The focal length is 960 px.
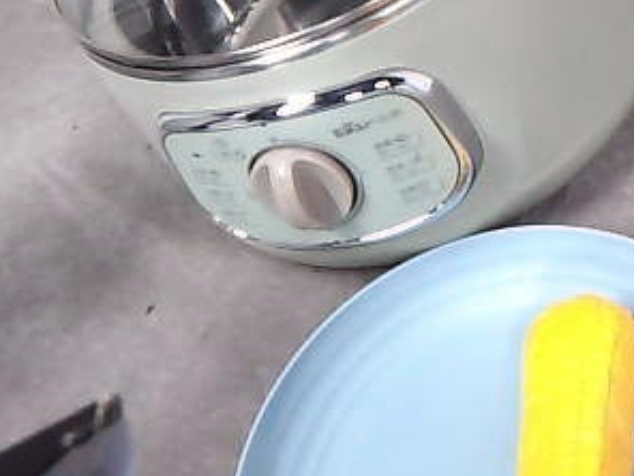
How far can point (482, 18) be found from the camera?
0.326 m

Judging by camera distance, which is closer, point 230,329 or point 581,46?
point 581,46

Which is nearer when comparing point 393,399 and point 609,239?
point 609,239

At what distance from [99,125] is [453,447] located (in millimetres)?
343

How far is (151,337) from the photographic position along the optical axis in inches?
18.66

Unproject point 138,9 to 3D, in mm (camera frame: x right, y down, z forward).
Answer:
(-77, -100, 437)

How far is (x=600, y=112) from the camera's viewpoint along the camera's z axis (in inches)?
14.71

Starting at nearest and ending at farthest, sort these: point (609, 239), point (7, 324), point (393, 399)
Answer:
point (609, 239) < point (393, 399) < point (7, 324)

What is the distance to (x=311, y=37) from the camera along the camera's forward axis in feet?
1.058

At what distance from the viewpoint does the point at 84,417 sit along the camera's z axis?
0.406 ft

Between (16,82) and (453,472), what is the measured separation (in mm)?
462

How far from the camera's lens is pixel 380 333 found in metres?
0.395

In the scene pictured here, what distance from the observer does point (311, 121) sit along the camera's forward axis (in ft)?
1.113

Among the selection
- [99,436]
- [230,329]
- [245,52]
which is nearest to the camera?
[99,436]

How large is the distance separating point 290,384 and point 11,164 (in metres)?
0.313

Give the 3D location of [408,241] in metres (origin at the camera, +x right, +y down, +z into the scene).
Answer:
(0.036, 0.001, 0.384)

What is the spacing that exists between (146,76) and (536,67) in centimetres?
14.2

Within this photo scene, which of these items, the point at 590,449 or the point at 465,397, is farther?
the point at 465,397

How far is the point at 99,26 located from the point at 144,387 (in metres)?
0.161

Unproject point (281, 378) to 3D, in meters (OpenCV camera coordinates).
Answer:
(-0.014, 0.056, 0.388)

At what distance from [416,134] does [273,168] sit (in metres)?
0.054

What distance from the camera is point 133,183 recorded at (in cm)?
55.7

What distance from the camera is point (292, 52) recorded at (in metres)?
0.327
